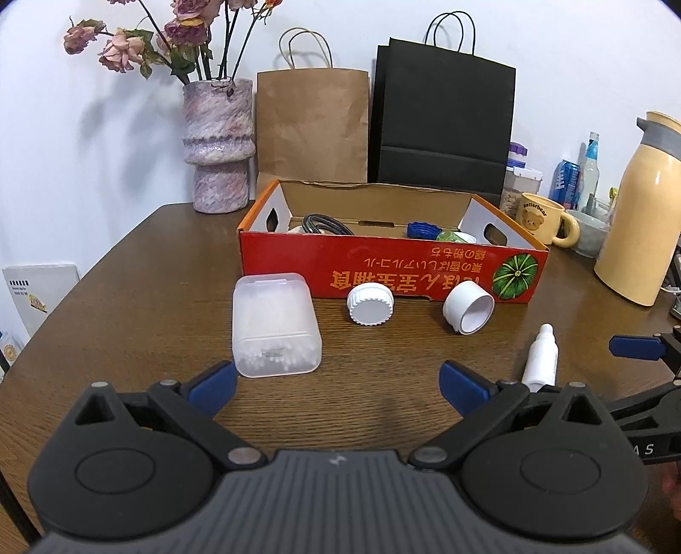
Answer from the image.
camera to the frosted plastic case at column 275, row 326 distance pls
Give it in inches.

9 in

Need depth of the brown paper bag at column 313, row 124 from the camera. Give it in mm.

509 mm

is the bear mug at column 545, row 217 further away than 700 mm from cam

no

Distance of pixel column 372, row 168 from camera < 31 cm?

no

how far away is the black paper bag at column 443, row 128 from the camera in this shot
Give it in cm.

48 cm

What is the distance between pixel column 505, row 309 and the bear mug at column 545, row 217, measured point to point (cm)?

31 cm

